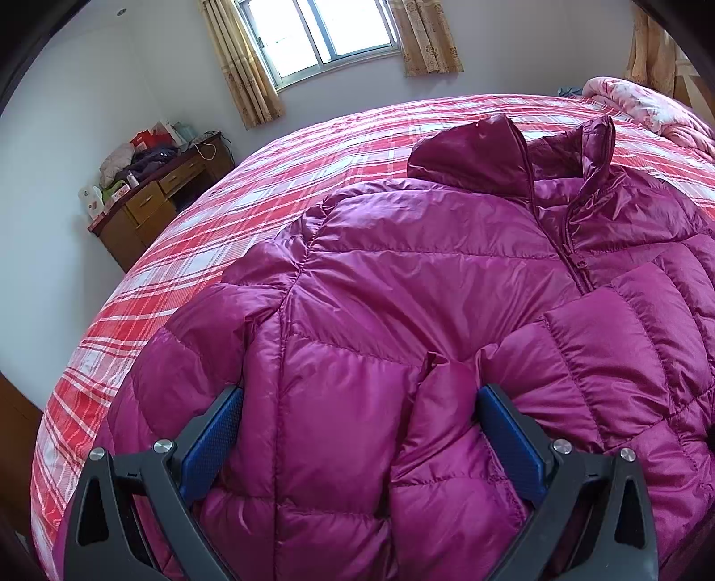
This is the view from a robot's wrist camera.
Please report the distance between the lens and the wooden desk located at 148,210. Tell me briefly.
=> Estimated at 120.7 cm.
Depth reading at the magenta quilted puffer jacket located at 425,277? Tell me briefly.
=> Around 13.1 cm.
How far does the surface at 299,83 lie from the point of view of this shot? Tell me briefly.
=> It's about 145.4 cm away.
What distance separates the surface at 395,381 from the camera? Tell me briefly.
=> The depth is 10.0 cm.
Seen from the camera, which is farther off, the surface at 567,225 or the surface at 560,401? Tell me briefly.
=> That's the surface at 567,225.
